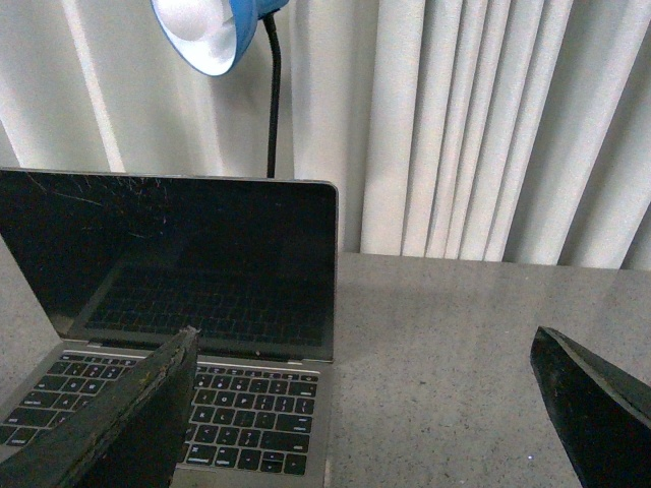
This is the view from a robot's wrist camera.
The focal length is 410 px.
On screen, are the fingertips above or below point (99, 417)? above
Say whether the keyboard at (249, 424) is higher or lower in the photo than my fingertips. lower
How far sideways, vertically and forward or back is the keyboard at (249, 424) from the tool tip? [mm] left: 77mm / down: 245mm / forward: 157mm
